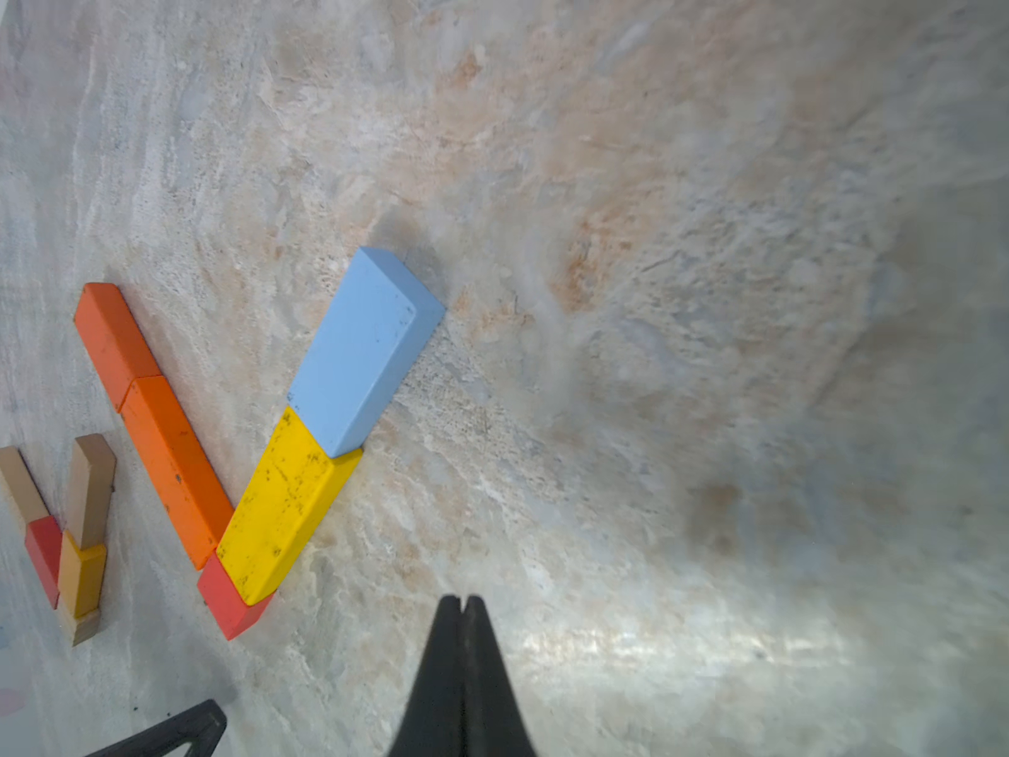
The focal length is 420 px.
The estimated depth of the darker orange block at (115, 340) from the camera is 21.5 centimeters.
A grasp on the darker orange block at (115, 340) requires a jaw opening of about 3.1 centimeters.
